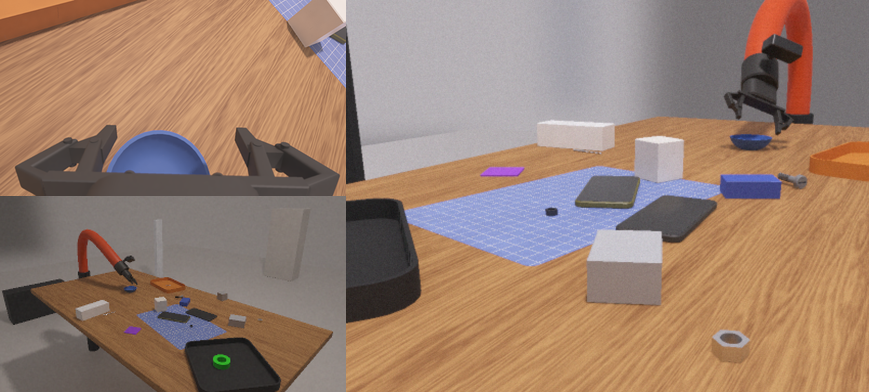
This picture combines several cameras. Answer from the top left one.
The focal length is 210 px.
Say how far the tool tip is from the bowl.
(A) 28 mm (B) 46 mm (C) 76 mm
B
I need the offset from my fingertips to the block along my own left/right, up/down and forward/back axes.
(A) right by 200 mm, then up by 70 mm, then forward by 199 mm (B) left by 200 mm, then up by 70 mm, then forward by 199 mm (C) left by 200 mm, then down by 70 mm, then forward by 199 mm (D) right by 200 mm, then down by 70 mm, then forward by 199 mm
A
